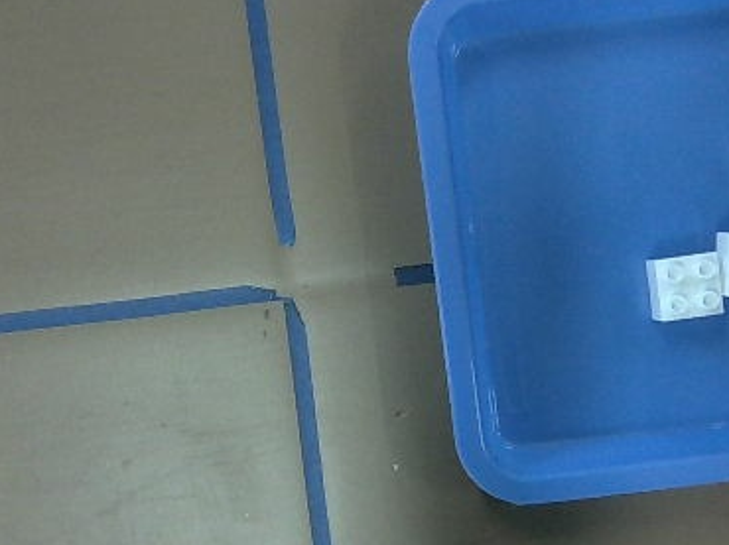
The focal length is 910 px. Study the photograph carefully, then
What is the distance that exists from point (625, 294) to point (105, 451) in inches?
11.56

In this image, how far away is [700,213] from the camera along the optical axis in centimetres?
48.0

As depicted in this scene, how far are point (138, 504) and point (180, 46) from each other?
9.75 inches

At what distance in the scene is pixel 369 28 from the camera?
0.49 m

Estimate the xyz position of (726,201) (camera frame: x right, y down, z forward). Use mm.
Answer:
(191, -37, 480)

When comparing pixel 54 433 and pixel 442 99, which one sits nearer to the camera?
pixel 442 99

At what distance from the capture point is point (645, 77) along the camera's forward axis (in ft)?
1.58

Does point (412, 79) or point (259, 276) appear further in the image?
point (259, 276)

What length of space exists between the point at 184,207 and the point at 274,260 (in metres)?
0.06

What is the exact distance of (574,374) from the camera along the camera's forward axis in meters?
0.48

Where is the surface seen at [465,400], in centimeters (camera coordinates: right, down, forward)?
(5.1, 6.5, 45.7)

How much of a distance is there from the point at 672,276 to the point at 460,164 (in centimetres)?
12.4

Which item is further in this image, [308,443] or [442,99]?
[308,443]

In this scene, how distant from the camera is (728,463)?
453mm

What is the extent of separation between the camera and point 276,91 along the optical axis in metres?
0.49

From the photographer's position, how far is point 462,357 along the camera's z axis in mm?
456

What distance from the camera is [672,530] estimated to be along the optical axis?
0.48 meters

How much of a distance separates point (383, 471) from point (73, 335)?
0.599 feet

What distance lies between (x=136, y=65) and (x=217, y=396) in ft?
0.59

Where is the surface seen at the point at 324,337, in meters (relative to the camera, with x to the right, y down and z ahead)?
(-0.022, 0.035, 0.492)

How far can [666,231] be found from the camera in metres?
0.48
